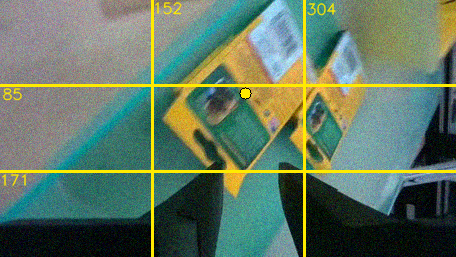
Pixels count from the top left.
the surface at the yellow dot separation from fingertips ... 2.1 inches
